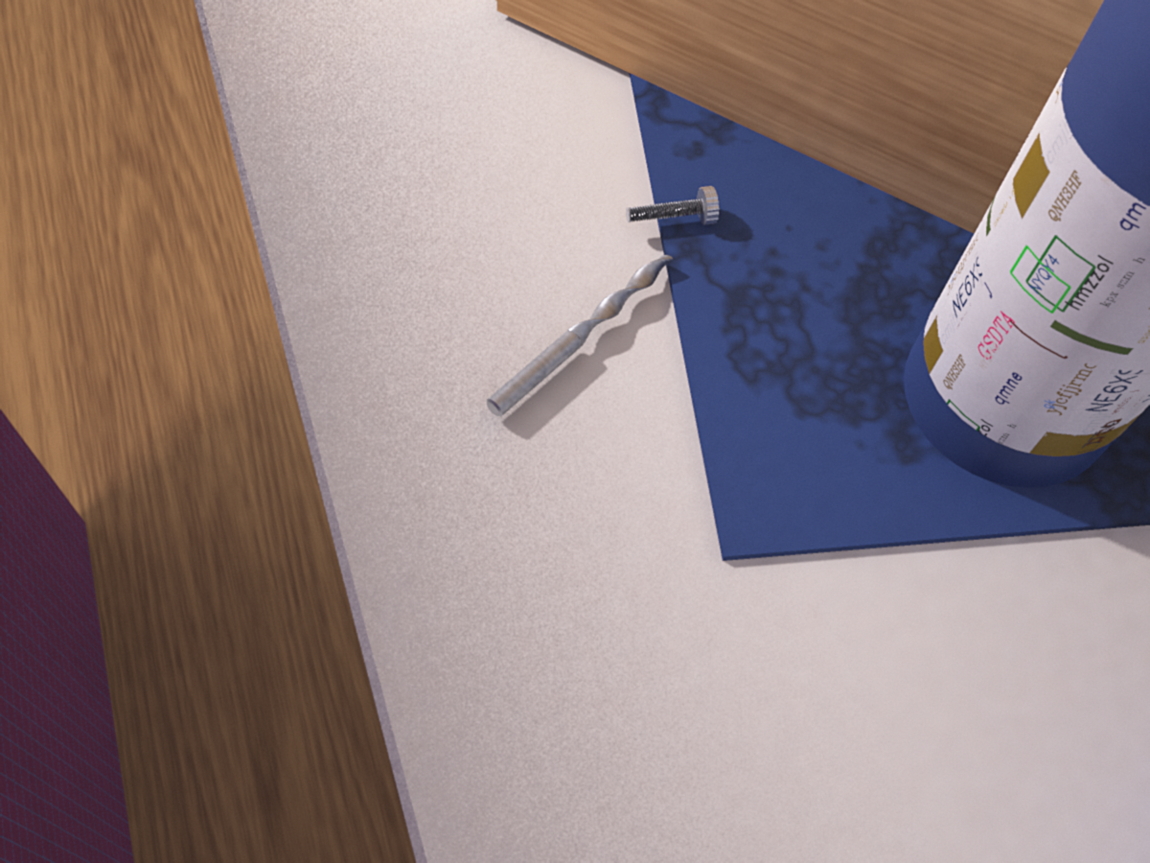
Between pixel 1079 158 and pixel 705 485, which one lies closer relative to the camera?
pixel 1079 158

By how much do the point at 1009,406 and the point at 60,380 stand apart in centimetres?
105.3

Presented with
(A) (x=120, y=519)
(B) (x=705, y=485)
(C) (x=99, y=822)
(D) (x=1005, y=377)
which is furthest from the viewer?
(A) (x=120, y=519)

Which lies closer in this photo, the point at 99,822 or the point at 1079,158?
the point at 1079,158

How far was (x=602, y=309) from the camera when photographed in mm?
273

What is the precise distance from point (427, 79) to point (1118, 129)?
0.19 meters

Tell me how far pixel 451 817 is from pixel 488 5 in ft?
0.76

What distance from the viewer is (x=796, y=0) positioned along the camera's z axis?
272 mm

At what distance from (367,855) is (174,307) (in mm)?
583

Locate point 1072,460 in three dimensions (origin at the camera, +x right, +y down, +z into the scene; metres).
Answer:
(0.110, 0.006, 0.249)

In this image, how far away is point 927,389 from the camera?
25.7 centimetres

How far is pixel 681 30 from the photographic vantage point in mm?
297

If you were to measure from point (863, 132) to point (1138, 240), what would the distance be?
0.11 meters

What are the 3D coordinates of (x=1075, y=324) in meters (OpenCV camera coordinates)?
(0.093, -0.020, 0.210)

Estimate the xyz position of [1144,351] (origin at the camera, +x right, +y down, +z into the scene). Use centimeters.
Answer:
(10.6, -1.5, 21.0)

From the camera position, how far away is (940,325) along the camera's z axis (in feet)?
0.81

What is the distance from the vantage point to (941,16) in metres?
0.25

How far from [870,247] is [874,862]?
0.15 metres

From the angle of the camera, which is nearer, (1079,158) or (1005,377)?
(1079,158)

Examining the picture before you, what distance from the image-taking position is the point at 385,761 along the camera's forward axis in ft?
3.08

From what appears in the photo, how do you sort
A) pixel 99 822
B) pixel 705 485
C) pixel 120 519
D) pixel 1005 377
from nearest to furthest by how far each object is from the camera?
pixel 1005 377 < pixel 705 485 < pixel 99 822 < pixel 120 519

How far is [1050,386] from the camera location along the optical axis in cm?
22.5

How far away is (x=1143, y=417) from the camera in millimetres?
270
